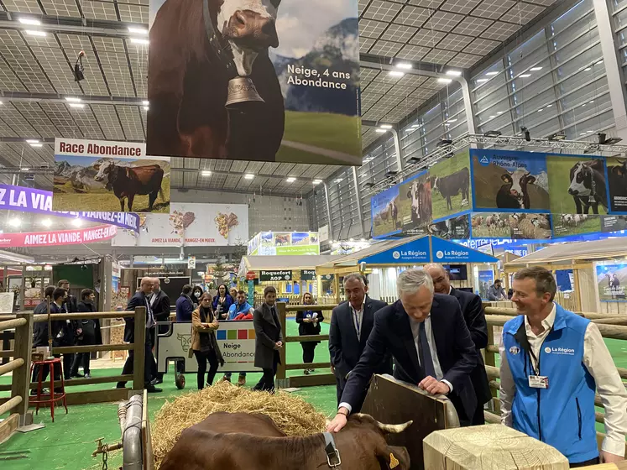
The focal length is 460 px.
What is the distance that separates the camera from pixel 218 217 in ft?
118

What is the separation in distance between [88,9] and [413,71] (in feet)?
35.6

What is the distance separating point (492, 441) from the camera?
0.97 m

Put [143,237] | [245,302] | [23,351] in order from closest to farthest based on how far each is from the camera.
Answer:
1. [23,351]
2. [245,302]
3. [143,237]

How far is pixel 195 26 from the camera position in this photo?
4059mm

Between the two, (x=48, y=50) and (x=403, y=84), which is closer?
(x=48, y=50)

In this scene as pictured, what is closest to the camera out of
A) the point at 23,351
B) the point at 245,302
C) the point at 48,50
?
the point at 23,351

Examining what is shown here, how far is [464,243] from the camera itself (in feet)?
62.5

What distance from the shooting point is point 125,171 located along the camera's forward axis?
9508mm

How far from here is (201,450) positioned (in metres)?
1.72

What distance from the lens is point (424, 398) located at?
183 cm

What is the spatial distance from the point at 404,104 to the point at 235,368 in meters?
16.5

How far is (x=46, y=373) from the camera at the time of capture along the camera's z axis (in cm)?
673

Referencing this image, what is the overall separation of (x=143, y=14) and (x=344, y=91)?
11365 mm

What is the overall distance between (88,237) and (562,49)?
1893 centimetres

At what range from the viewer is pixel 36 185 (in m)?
33.8

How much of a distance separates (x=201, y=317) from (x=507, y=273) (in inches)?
495

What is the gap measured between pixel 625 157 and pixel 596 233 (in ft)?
13.9

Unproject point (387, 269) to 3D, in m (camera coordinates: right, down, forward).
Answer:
(3.18, 1.50, 19.78)

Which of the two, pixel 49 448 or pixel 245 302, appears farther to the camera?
pixel 245 302

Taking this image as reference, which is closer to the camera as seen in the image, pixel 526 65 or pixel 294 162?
pixel 294 162

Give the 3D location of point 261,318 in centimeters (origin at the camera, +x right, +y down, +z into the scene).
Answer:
(-76, 122, 670)

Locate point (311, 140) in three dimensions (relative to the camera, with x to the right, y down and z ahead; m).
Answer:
(-0.02, -0.88, 4.27)
